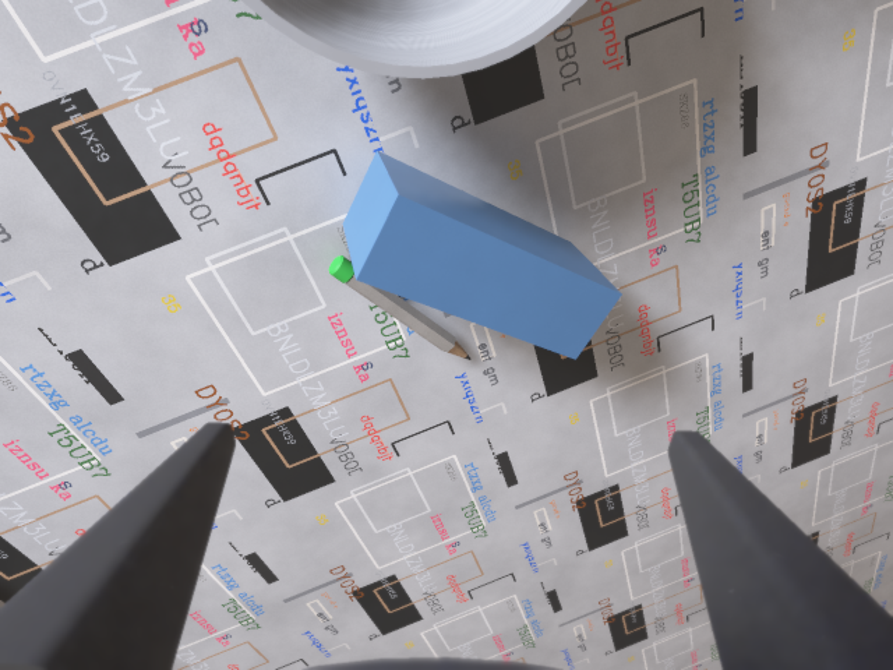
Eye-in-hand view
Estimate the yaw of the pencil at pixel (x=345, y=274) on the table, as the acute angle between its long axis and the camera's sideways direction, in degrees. 45
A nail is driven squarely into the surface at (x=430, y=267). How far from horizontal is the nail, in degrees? 90
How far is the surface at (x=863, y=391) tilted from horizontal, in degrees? 0
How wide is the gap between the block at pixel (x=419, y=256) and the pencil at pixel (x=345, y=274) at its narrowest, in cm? 1.3
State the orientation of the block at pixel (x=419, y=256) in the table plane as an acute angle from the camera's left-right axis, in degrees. 29
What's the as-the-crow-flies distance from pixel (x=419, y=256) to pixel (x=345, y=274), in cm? 6.0
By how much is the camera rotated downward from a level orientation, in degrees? 54
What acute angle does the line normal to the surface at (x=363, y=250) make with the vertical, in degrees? 89
